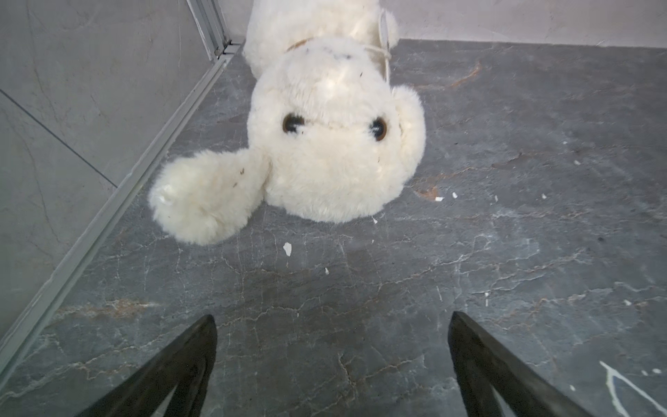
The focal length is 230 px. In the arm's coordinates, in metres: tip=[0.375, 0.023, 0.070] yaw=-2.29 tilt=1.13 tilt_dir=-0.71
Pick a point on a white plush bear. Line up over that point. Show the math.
White plush bear: pixel (325, 144)
Where the gripper would land: (335, 354)
Error right in the picture: about -0.003 m
Error up in the picture: about 0.092 m
Picture right, in the arm's axes = (cos(yaw), sin(yaw)) = (cos(-2.29), sin(-2.29)) = (-0.659, -0.752)
Picture up, in the arm's axes = (-sin(yaw), cos(yaw)) = (0.752, -0.659)
Move = error right * picture right + error up * picture up = -0.003 * (-0.659, -0.752) + 0.092 * (0.752, -0.659) = (0.071, -0.058) m
New position = tip + move = (0.375, 0.023) + (0.071, -0.058) = (0.446, -0.035) m
Length of the move = sqrt(0.071^2 + (-0.058)^2) = 0.092 m
Lined up before moving (within 0.02 m)? 0.092 >= 0.02, so no
